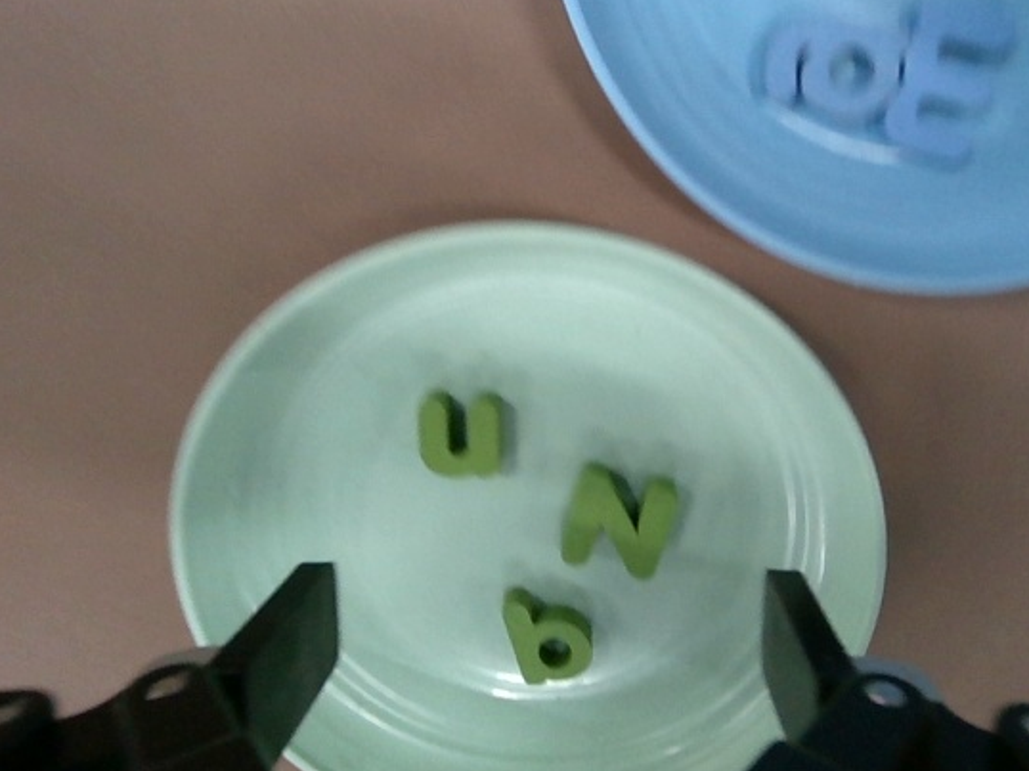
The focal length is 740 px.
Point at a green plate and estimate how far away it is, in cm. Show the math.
Location: (287, 375)
Opposite edges: (171, 499), (880, 499)
Span in the image = 880 − 171 = 709 px
Physical span ≈ 19.0 cm
Depth = focal length × physical span ÷ span in the image = 740 × 19.0 ÷ 709 = 19.8 cm
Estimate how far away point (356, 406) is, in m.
0.211
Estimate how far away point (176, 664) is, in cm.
10.9
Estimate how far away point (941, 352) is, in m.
0.211
